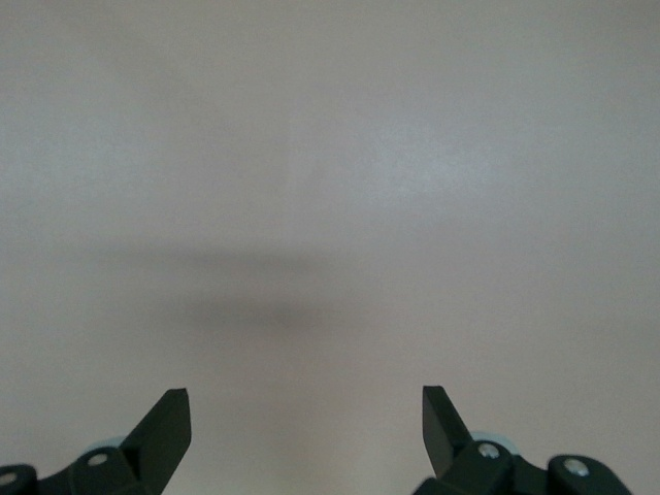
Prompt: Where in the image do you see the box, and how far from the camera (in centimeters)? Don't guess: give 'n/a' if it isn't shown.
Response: n/a

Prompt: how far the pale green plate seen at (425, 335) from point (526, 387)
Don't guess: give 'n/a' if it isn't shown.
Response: n/a

Prompt: Where in the image can you see the table? Don't guess: give 'n/a' if it isn't shown.
Response: (305, 413)

